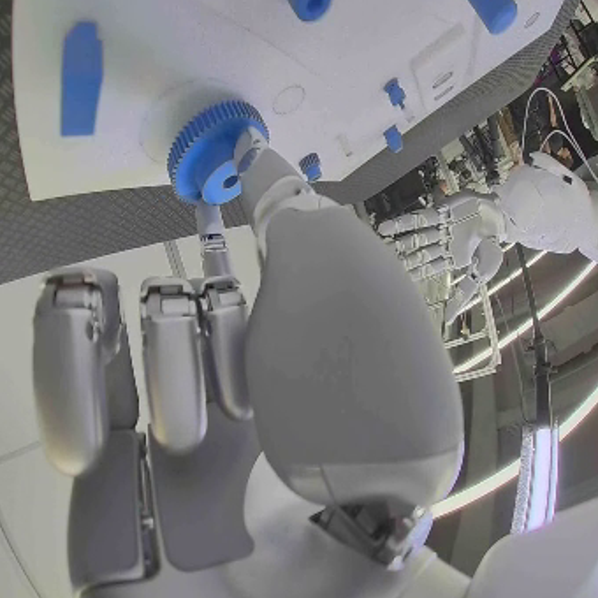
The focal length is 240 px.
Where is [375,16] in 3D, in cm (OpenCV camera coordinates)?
(4.7, -12.0, 8.9)

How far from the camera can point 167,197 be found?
0.174 meters

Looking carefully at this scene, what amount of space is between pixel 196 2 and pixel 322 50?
0.077m

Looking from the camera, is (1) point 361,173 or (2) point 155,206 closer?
(2) point 155,206

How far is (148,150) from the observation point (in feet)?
0.353

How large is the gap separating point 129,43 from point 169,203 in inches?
5.67

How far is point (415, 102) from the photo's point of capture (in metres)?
0.216

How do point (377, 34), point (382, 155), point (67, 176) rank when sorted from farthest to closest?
point (382, 155), point (377, 34), point (67, 176)

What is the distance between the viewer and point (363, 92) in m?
0.161

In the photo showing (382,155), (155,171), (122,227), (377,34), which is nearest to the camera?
(377,34)

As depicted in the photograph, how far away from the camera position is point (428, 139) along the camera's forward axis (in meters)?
0.416

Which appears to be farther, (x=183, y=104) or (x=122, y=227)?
(x=122, y=227)

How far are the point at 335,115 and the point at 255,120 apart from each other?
9.5 cm

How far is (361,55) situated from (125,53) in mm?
136

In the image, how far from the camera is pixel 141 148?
4.06 inches

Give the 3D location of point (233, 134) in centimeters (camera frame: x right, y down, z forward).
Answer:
(-3.5, -7.1, 11.2)

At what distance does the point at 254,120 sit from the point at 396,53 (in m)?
0.117

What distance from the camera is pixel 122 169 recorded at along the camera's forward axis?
108 mm

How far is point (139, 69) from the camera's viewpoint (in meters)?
0.061

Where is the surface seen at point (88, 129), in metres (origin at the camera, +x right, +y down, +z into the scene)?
(-0.066, -0.041, 0.047)

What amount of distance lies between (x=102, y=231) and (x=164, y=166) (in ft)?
0.289

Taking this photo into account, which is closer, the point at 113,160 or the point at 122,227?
the point at 113,160

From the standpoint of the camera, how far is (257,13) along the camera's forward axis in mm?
65
